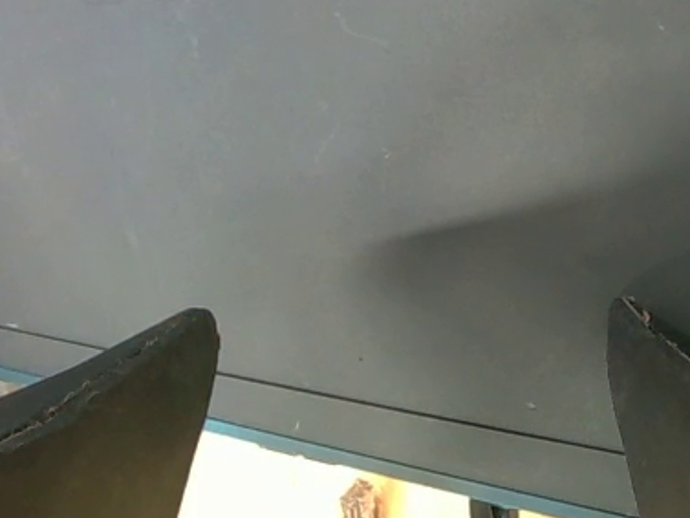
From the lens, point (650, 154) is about 132 mm away.
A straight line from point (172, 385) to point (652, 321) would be 85 mm long.
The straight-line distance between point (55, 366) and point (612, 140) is 201 mm.
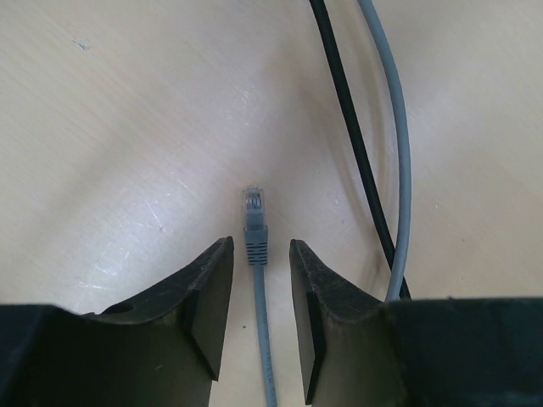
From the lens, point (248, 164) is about 183 mm away.
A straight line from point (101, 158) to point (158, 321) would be 133 mm long.
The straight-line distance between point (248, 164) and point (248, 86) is 42 mm.
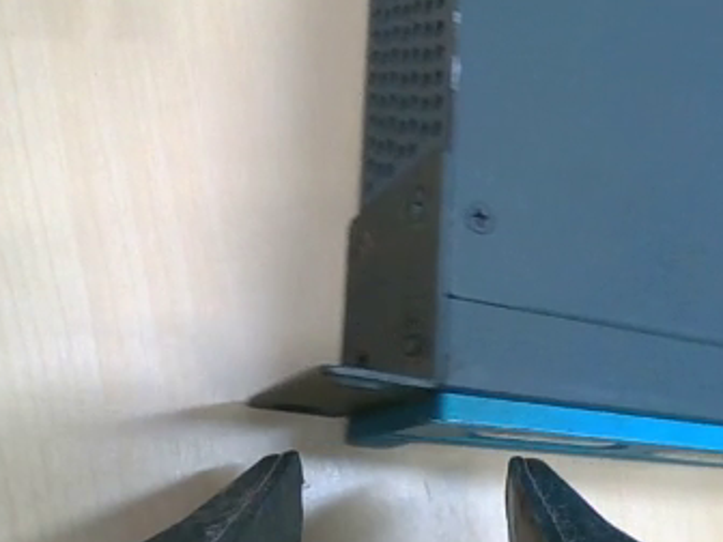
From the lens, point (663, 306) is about 148 mm away.
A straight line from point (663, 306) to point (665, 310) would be 1 mm long.
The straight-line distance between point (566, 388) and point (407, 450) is 45 mm.
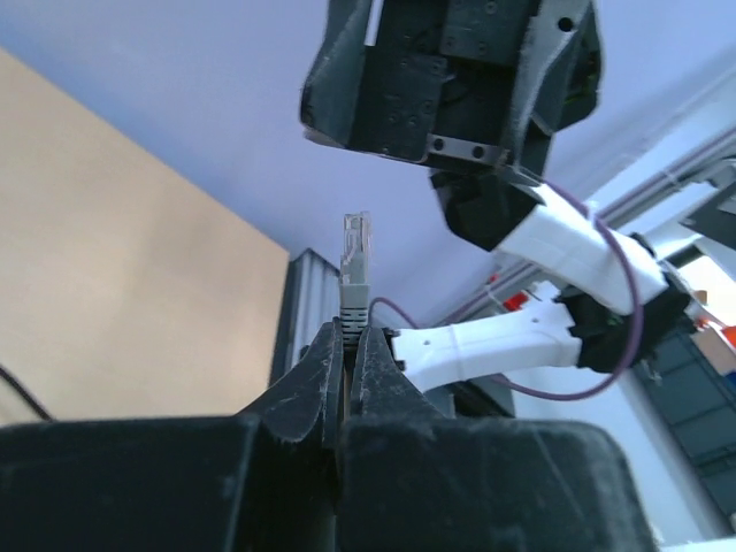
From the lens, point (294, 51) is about 577 mm away.
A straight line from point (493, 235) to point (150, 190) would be 460 mm long.
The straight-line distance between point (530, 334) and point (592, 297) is 72 mm.
